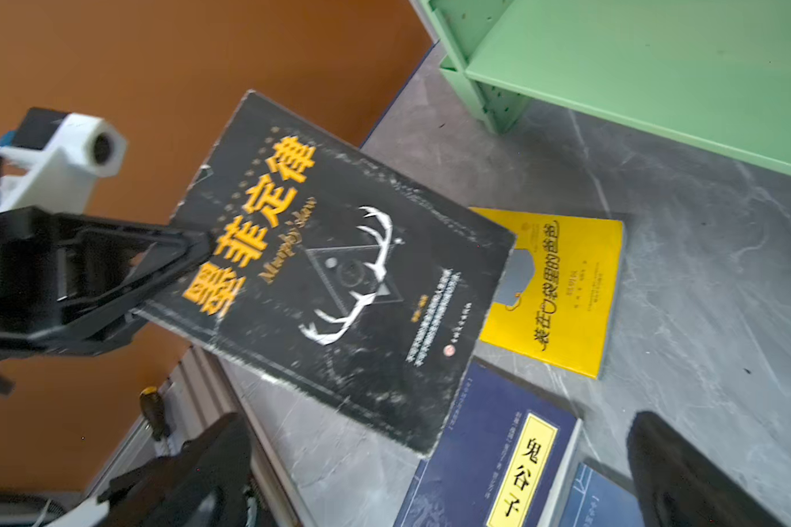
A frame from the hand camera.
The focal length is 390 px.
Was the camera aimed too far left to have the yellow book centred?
yes
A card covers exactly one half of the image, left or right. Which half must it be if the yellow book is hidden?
right
